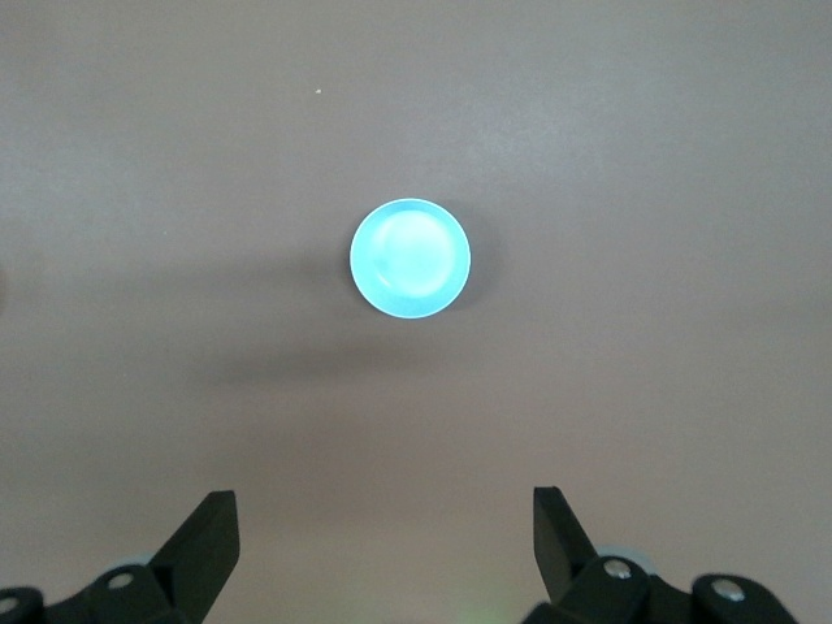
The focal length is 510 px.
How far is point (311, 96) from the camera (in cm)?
50.9
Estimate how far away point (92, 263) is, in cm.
55.8
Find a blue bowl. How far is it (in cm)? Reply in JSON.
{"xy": [412, 258], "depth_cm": 54.4}
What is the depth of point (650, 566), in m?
0.624
